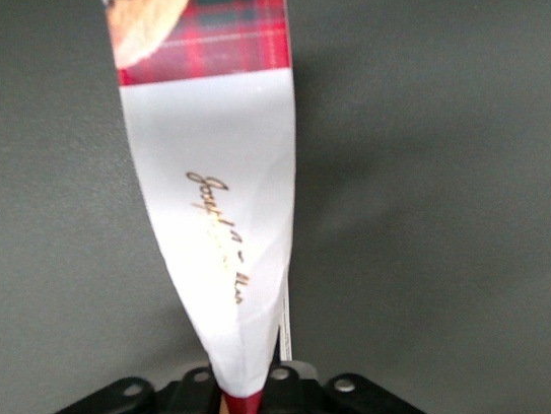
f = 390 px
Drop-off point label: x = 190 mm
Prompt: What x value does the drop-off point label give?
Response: 190 mm

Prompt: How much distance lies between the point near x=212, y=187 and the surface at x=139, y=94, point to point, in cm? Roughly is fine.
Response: 3

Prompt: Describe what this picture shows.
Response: A mostly white wrapper with gold cursive writing and a red tartan pattern extends up from black gripper fingers against a plain dark grey background.

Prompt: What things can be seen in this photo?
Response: A white package with a red plaid part and gold script, black gripper fingers, and a dark grey surface.

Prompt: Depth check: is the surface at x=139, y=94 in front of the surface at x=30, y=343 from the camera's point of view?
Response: yes

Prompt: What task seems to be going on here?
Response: A gripper seems to be grasping or holding a printed package.

